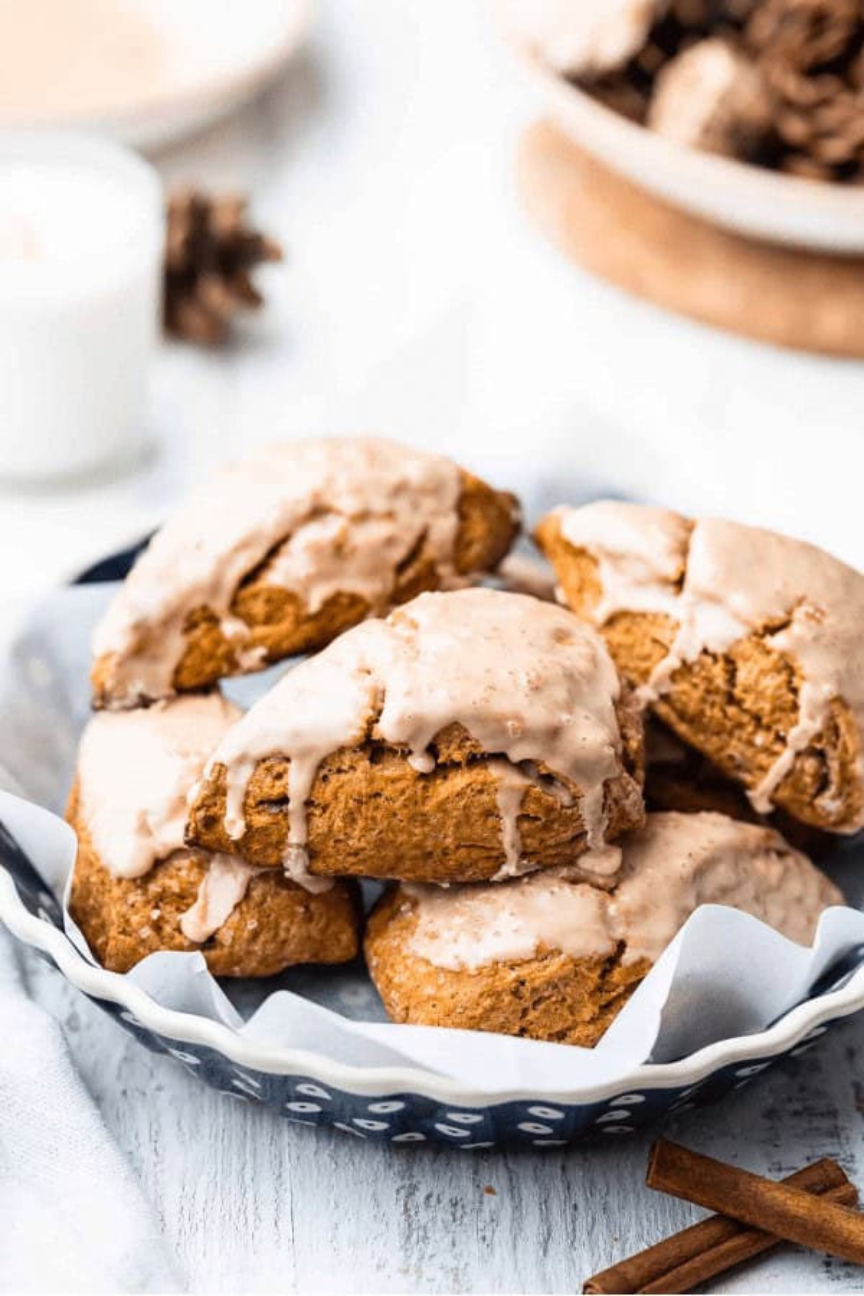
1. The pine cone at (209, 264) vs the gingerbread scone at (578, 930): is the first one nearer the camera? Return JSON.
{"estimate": false}
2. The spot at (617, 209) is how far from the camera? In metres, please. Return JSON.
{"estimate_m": 0.906}
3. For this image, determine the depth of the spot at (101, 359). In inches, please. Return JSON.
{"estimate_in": 31.2}
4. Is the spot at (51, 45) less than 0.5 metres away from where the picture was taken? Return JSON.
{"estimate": false}
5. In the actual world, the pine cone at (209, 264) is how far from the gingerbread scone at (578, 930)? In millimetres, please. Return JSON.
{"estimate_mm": 391}
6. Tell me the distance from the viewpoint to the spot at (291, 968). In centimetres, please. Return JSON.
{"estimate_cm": 58.5}
